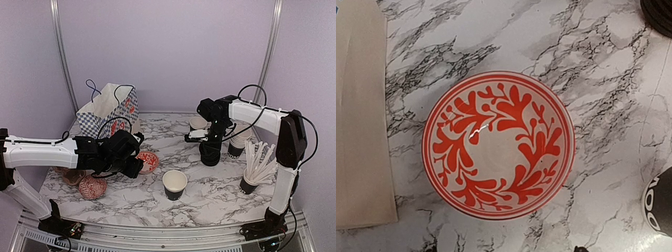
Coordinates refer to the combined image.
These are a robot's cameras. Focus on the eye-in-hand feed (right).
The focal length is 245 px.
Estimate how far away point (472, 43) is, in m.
0.276
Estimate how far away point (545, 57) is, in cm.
26.4
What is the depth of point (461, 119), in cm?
21.4
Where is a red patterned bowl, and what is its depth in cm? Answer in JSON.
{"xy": [499, 146], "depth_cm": 22.2}
